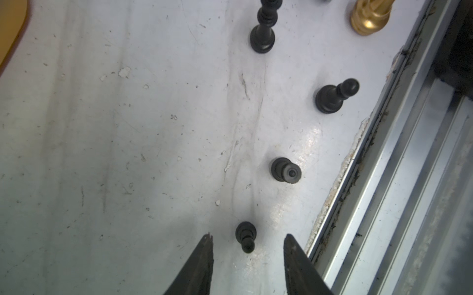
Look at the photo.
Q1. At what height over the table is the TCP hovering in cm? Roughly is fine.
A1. 3 cm

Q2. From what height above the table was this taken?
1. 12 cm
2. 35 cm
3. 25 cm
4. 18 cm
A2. 1.

